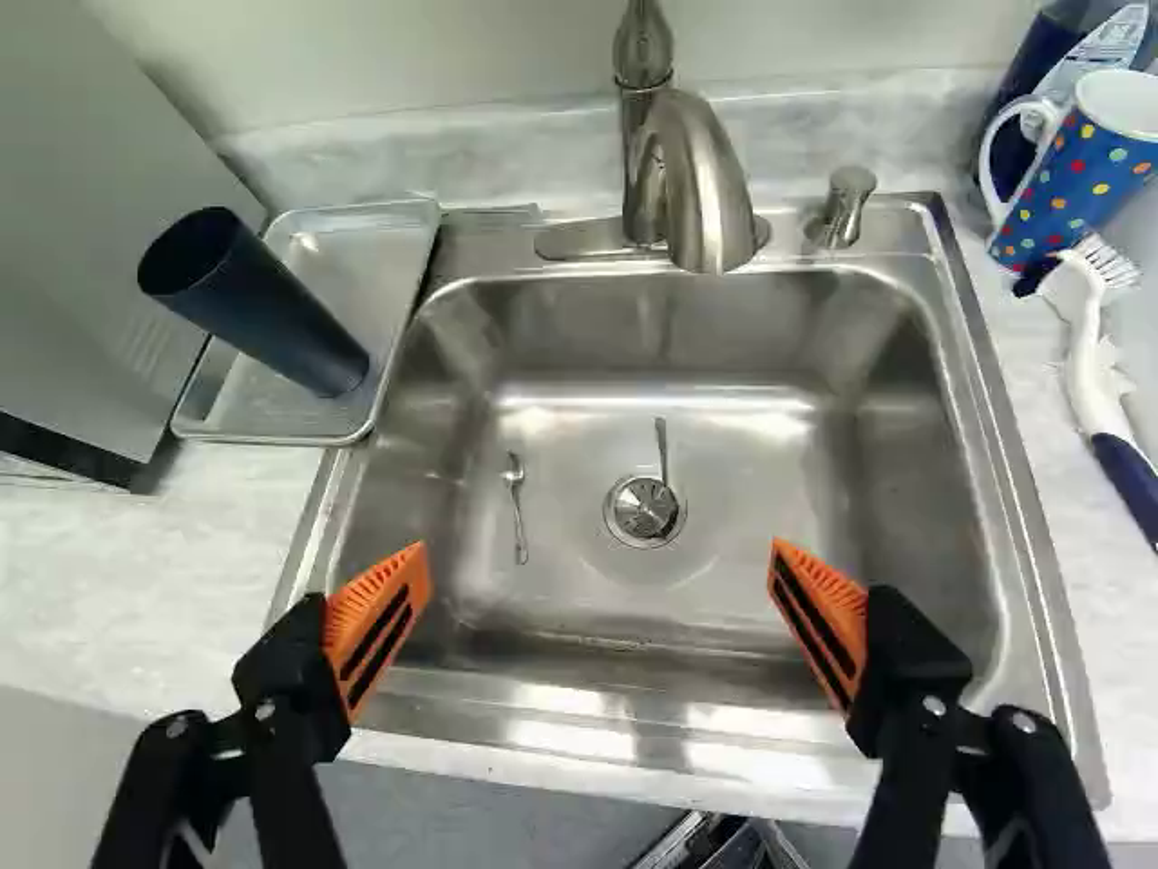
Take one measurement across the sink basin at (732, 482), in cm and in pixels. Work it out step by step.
Physical size ≈ 61.5 cm
Edge pixels: (327, 460), (1035, 499)
Apparent size = √((1035 − 327)² + (499 − 460)²) = 709 px
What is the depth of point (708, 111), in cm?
24.8
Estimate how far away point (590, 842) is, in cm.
97.4
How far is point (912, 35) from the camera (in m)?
0.384
